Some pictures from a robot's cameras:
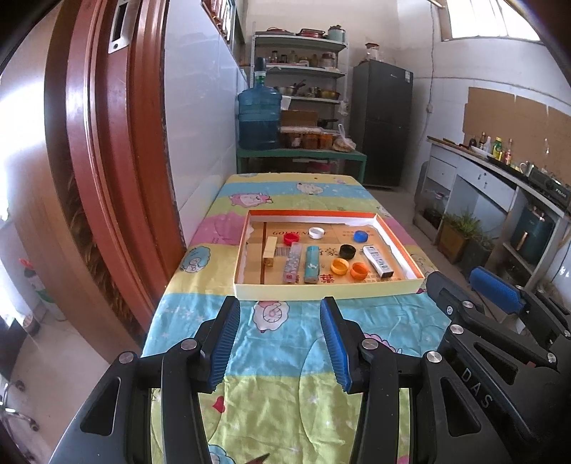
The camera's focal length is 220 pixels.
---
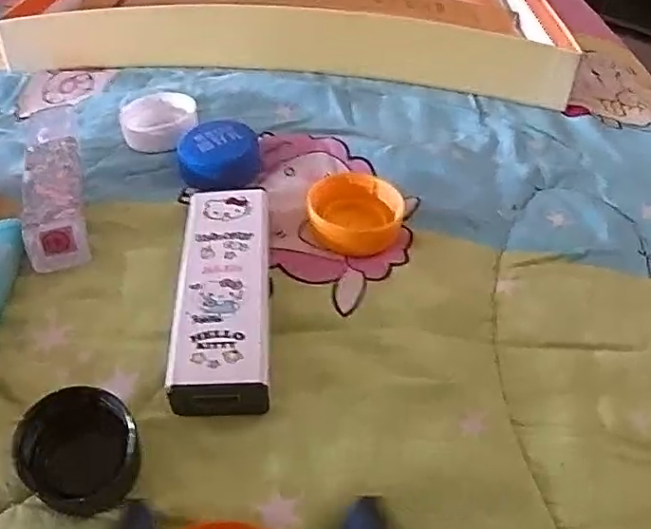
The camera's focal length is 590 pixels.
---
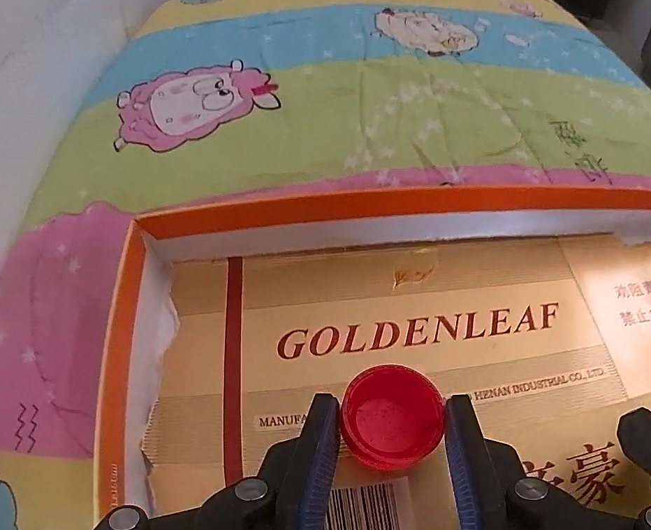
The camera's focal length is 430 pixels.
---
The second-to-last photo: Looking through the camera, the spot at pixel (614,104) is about 11.4 inches away.
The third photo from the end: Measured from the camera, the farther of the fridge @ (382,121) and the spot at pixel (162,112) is the fridge @ (382,121).
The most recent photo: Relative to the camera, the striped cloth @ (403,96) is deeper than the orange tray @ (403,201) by 3.8 inches.
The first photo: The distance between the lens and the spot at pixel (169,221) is 13.4 inches.
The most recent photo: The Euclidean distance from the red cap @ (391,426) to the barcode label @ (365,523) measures 1.4 inches.
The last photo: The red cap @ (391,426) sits 4.7 inches from the camera.
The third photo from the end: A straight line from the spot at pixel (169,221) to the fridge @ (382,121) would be 93.4 inches long.
